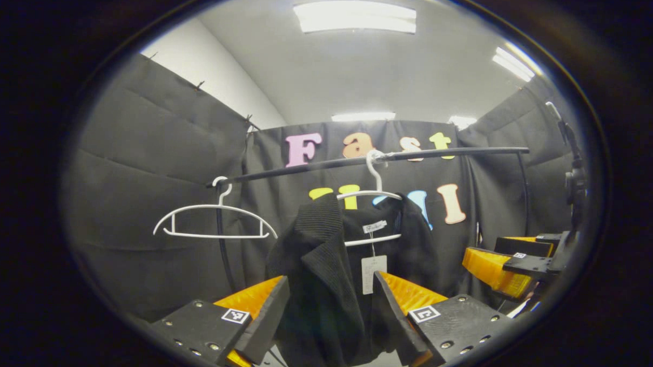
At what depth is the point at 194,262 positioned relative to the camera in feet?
2.059

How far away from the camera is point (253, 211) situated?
1142 mm

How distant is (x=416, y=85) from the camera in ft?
6.564

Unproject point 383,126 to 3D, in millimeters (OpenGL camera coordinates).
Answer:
(459, 531, -1270)

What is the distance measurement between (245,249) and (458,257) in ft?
4.913

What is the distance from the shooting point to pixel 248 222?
1.099 m

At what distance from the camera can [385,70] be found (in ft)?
6.204

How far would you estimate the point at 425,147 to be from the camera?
1.097 metres

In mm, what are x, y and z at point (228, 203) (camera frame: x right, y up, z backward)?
(-680, -149, -1047)

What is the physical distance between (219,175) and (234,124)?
566 millimetres

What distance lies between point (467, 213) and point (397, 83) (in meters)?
2.341

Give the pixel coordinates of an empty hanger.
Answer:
(215, 219)

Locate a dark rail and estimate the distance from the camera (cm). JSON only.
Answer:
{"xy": [442, 153], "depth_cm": 38.1}

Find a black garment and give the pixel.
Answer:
(329, 273)

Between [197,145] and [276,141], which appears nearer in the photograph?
[197,145]

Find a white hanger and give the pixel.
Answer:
[378, 191]

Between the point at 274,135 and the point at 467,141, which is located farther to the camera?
the point at 274,135

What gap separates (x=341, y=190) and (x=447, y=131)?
1.012m

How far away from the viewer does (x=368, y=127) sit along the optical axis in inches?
51.26

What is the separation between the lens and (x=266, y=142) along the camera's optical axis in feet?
4.472

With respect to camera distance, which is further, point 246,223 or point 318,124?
point 318,124
